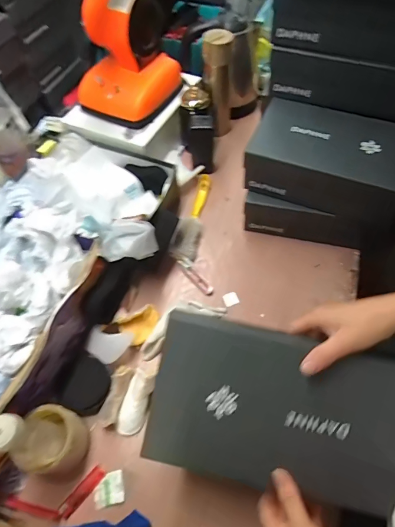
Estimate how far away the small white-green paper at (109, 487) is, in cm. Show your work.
Opposite edges: (110, 471), (110, 507)
Physical size ≈ 5.5 cm
Apparent size = 507 - 471 = 36 px
Focal length ≈ 350 px
Distance from the camera = focal length · physical size / apparent size = 350 · 5.5 / 36 = 53.5 cm
